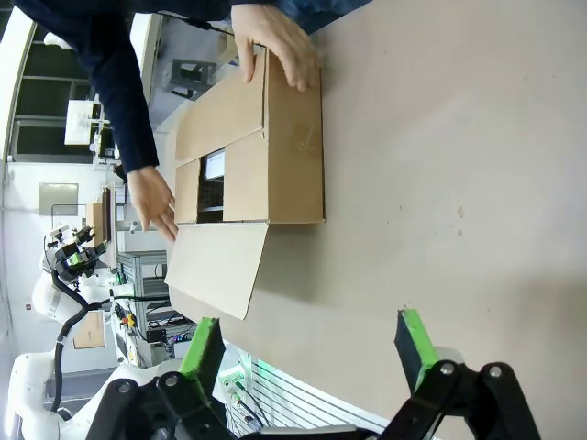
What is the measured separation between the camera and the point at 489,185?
0.994 ft

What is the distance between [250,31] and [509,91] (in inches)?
13.34

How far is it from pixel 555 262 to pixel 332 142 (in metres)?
0.341

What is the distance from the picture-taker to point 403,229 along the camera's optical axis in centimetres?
39.1

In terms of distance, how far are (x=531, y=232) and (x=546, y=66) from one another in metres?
0.172

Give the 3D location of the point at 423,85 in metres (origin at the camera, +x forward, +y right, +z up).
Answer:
(0.354, 0.156, 0.173)

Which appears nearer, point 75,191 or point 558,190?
point 558,190

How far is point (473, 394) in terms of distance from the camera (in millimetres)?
88

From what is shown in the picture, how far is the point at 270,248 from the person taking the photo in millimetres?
609

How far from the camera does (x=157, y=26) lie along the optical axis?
155.4cm

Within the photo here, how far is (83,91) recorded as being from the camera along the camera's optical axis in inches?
197.66

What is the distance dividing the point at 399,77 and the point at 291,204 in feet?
0.732

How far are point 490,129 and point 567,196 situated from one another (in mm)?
108

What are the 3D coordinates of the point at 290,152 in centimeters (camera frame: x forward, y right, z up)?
(44.8, -0.6, 10.4)

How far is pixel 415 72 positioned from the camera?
1.180ft

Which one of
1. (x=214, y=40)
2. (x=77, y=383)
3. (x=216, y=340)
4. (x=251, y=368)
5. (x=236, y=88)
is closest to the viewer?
(x=216, y=340)

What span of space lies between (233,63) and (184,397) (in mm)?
2622

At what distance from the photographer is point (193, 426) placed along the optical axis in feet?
0.260

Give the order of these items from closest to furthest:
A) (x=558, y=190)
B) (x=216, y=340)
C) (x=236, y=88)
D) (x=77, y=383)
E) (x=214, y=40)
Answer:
1. (x=216, y=340)
2. (x=558, y=190)
3. (x=236, y=88)
4. (x=214, y=40)
5. (x=77, y=383)

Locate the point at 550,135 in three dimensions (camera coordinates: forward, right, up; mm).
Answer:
(245, 250, 91)

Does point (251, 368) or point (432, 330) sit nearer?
point (432, 330)

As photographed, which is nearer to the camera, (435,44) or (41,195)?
(435,44)

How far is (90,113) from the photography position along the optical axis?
13.790 ft
